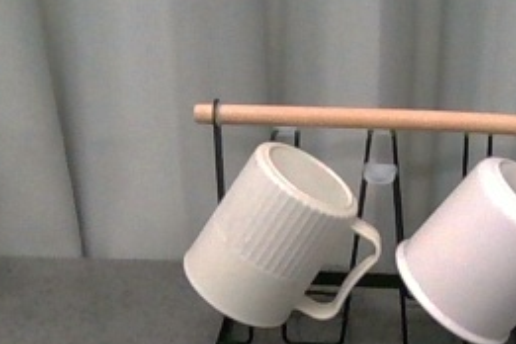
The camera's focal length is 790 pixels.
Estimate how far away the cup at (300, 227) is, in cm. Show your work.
True size ≈ 11.9 cm
Edge pixels: (238, 321), (336, 174)
Apparent size = √((336 - 238)² + (321 - 174)²) = 177 px
Depth = focal length × true size / apparent size = 790 × 11.9 / 177 = 53.1 cm
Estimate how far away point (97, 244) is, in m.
0.73
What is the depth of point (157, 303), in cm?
65.1
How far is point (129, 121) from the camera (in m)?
0.66
